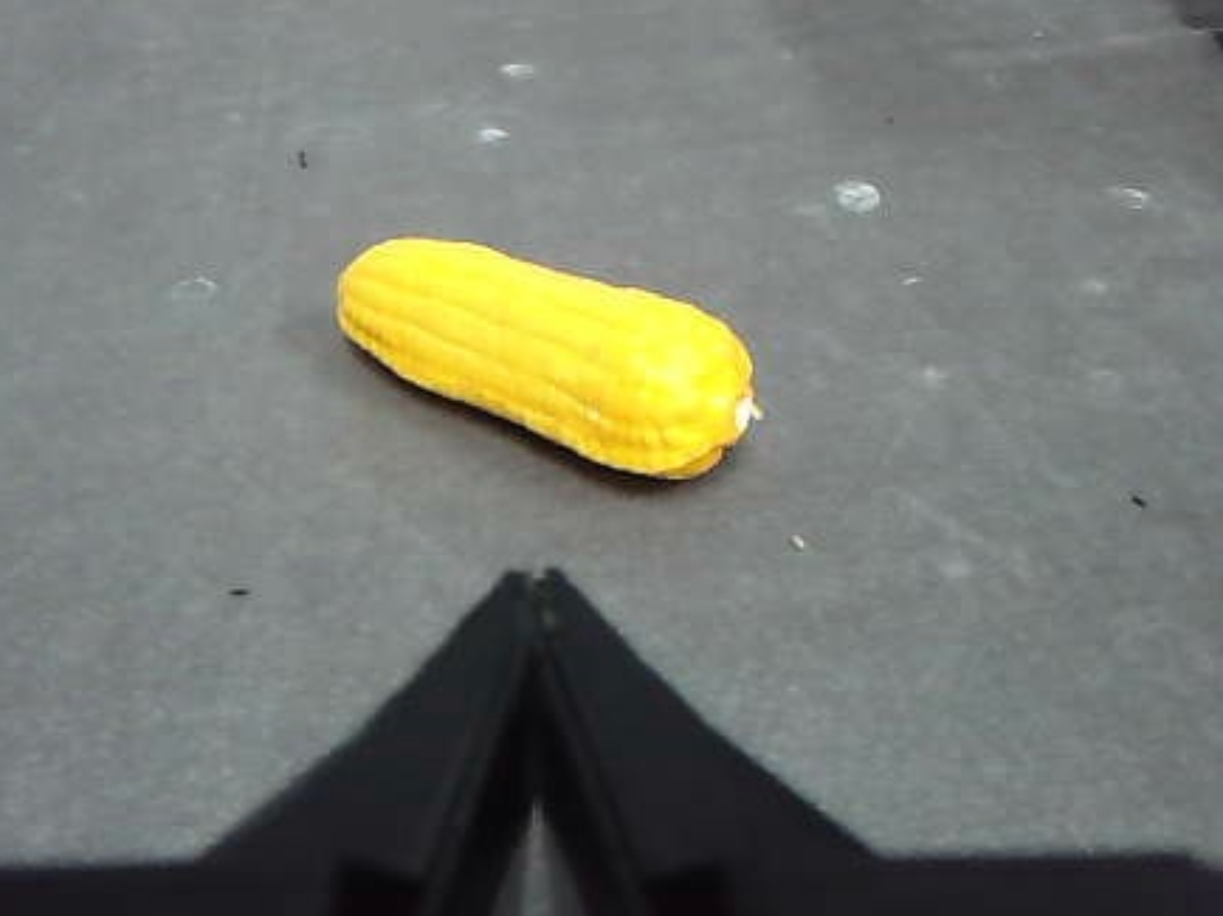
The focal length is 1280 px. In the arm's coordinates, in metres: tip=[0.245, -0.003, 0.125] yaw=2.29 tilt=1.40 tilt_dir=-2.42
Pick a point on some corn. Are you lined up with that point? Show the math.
Corn: pixel (550, 353)
Where the gripper would land if lowered straight down: below the picture
Gap right in the picture ≈ 0.003 m
Gap up in the picture ≈ 0.184 m
Picture right, in the arm's axes = (cos(yaw), sin(yaw)) = (cos(2.29), sin(2.29)) = (-0.659, 0.752)
Picture up, in the arm's axes = (-sin(yaw), cos(yaw)) = (-0.752, -0.659)
Move = gap right × picture right + gap up × picture up = 0.003 × (-0.659, 0.752) + 0.184 × (-0.752, -0.659) = (-0.140, -0.119) m
Goal = tip + move = (0.245, -0.003) + (-0.140, -0.119) = (0.105, -0.122) m
Distance to move = √((-0.140)² + (-0.119)²) = 0.184 m
Lined up (within 0.02 m)? 0.184 ≥ 0.02, so no
